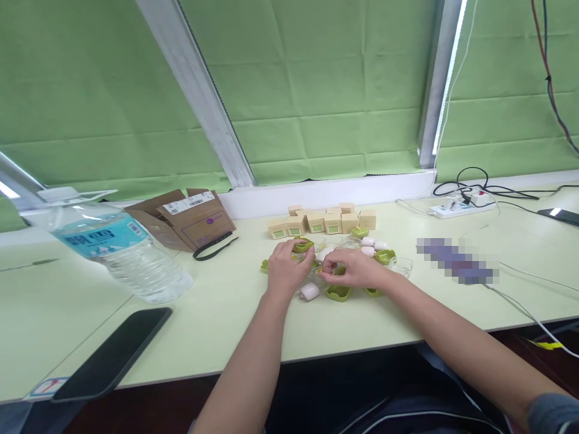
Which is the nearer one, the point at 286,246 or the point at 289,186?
the point at 286,246

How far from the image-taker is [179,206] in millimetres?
620

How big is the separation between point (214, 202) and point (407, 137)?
0.792 metres

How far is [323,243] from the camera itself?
1.713 ft

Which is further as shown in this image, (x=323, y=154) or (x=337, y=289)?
(x=323, y=154)

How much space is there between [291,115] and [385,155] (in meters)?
0.416

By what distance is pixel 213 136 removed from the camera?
71.8cm

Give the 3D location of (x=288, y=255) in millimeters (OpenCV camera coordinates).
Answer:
(1, 96, 372)

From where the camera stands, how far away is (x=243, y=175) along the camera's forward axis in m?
0.803

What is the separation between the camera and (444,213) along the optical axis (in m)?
0.543

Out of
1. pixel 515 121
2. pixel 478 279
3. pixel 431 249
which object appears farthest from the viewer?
pixel 515 121

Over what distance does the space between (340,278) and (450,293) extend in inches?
10.53

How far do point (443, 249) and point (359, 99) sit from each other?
69.9 cm

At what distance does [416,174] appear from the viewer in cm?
67.3

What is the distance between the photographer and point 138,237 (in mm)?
420

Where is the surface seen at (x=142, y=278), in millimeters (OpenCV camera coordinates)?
(-273, 157, 457)

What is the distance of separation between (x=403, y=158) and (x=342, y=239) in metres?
0.574

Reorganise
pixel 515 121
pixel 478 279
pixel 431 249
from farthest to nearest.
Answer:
pixel 515 121 → pixel 431 249 → pixel 478 279

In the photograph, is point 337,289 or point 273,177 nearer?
point 337,289

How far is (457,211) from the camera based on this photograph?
537 millimetres

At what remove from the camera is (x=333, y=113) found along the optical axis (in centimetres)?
67.4

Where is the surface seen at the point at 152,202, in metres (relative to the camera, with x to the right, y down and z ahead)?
(-0.395, -0.058, 0.698)

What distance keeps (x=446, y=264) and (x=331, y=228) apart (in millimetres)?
327
